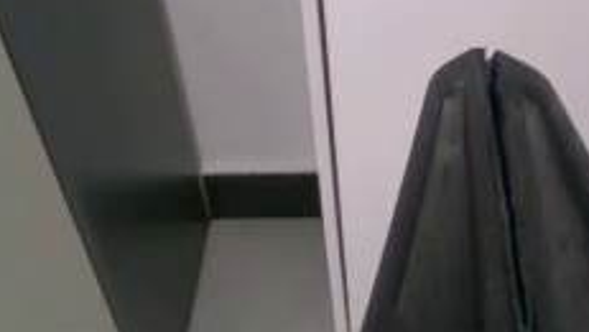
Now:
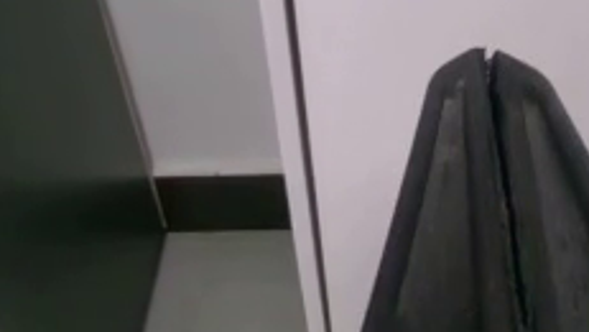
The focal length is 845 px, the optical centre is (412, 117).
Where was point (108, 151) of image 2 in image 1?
[168, 153]
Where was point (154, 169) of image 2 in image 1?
[202, 168]
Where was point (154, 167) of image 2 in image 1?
[202, 166]
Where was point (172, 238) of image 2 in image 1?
[214, 224]
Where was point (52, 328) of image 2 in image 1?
[141, 284]
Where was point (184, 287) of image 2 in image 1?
[225, 262]
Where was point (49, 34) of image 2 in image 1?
[140, 68]
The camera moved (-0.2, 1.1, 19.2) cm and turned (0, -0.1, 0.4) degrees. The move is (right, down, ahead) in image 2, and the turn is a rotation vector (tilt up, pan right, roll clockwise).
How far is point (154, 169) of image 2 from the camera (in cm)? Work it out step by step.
Same point in image 1: (202, 168)
Lens distortion: small
With the camera's turn undone = (202, 168) rotated by (0, 0.1, -0.4) degrees = (204, 169)
Shift in x = 204 - 154 = 50 px
Pixels from centre = 204 - 412 = -208 px
Depth = (focal length * move right - pixels from centre * move ahead) / shift = (845 * (-0.2) - (-208) * 19.2) / 50 = (-169 - (-3993.6)) / 50 = 3824.6 / 50 = 76.5 cm
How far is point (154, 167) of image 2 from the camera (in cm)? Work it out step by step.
Same point in image 1: (202, 166)
Lens distortion: small
With the camera's turn undone = (202, 166) rotated by (0, 0.1, -0.4) degrees = (204, 167)
Shift in x = 204 - 154 = 50 px
Pixels from centre = 204 - 412 = -208 px
Depth = (focal length * move right - pixels from centre * move ahead) / shift = (845 * (-0.2) - (-208) * 19.2) / 50 = (-169 - (-3993.6)) / 50 = 3824.6 / 50 = 76.5 cm
